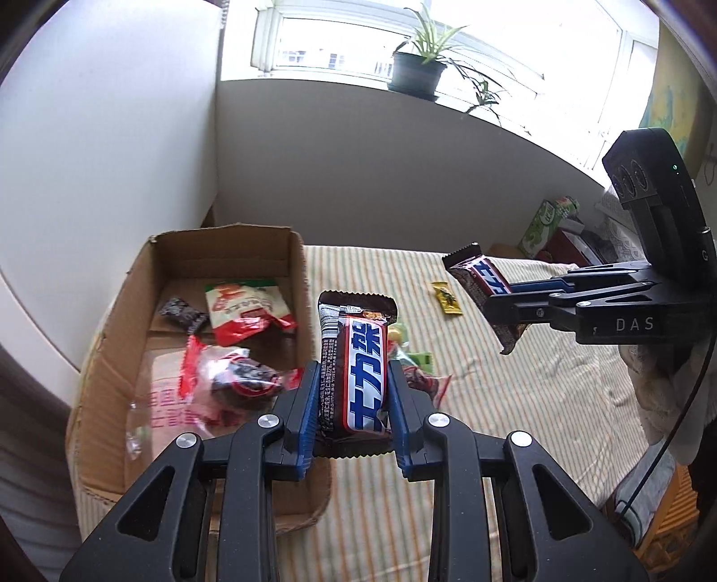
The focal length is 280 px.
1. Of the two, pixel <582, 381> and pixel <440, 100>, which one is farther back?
pixel <440, 100>
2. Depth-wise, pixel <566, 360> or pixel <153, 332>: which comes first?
pixel <153, 332>
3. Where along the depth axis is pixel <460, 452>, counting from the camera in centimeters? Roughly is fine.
6
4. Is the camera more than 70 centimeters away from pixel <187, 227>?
nope
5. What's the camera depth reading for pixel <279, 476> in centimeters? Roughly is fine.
7
